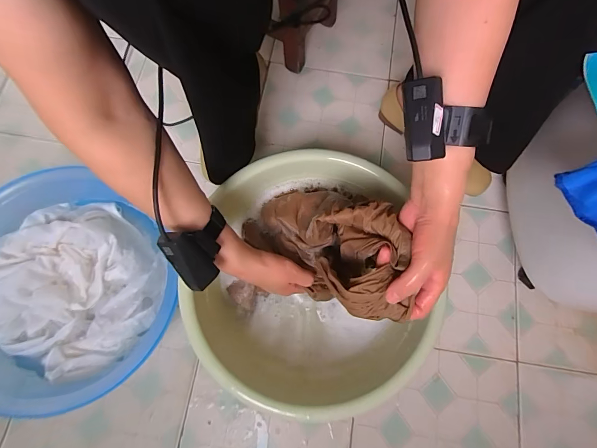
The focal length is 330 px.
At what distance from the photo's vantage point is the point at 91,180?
0.596 m

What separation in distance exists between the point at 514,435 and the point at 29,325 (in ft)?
2.391

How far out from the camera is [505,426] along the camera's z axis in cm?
50.7

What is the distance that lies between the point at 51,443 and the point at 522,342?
72.9 cm

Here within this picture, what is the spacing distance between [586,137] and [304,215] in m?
0.351

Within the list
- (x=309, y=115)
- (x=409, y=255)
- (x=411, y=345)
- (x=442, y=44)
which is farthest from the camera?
(x=309, y=115)

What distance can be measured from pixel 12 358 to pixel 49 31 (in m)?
0.480

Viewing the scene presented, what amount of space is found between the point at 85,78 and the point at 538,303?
67.4 cm

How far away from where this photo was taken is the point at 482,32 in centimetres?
26.7

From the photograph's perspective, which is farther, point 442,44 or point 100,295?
point 100,295

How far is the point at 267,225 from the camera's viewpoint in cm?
50.6

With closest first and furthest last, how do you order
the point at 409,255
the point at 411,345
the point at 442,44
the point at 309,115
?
1. the point at 442,44
2. the point at 409,255
3. the point at 411,345
4. the point at 309,115

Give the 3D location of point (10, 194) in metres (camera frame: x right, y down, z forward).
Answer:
(-0.421, -0.046, 0.506)

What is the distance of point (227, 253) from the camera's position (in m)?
0.396

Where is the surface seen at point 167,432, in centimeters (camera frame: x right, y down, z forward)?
(-19.3, 30.8, 51.6)

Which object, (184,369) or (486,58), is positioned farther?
(184,369)

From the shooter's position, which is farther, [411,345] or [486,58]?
[411,345]

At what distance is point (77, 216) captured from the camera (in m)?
0.539

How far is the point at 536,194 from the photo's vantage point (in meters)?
0.446

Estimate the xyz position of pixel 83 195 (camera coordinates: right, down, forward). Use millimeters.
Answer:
(-384, -52, 613)

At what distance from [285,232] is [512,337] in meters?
0.411

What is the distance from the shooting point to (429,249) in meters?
0.317

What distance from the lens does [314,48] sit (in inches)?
27.37
